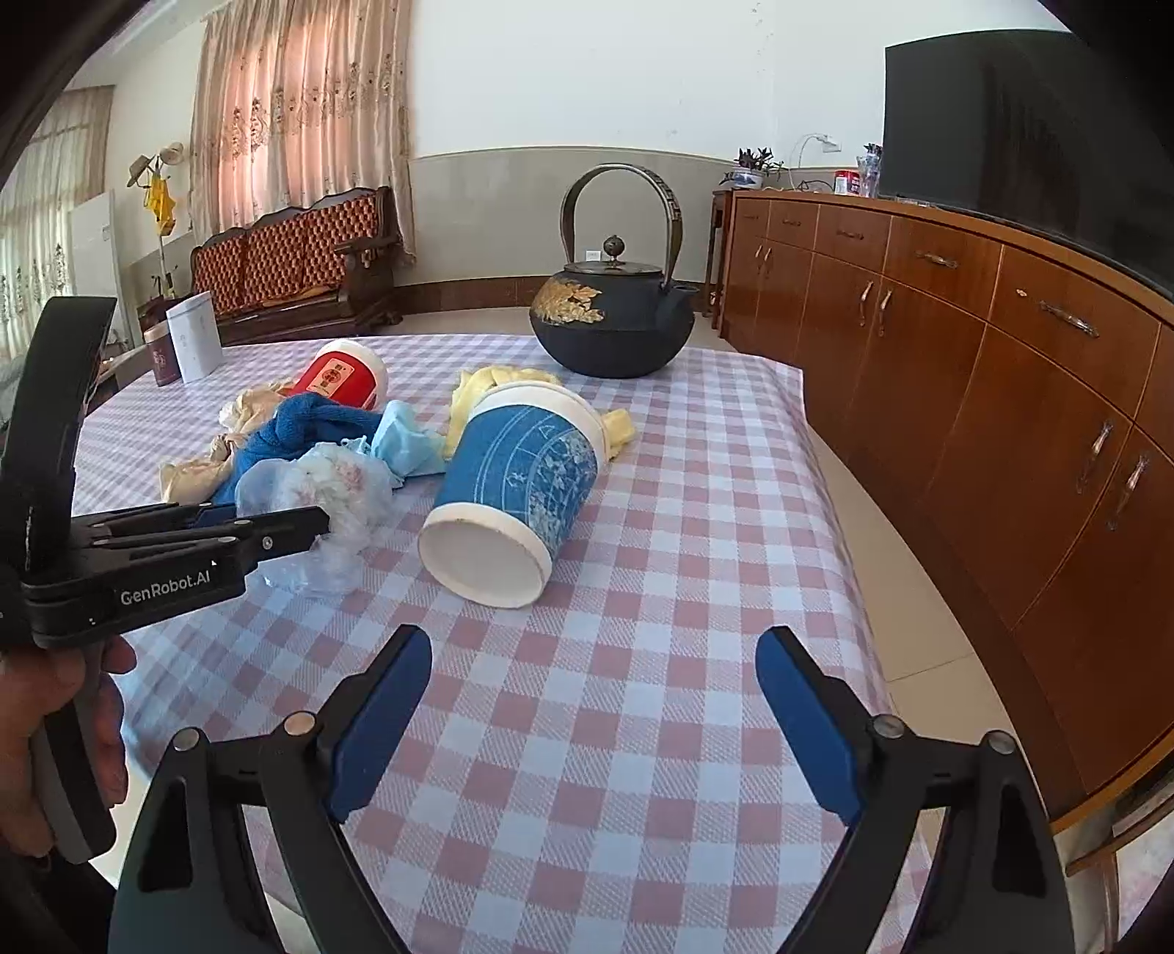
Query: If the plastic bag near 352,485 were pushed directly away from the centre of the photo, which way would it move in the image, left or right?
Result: Left
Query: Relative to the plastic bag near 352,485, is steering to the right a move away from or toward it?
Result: Away from
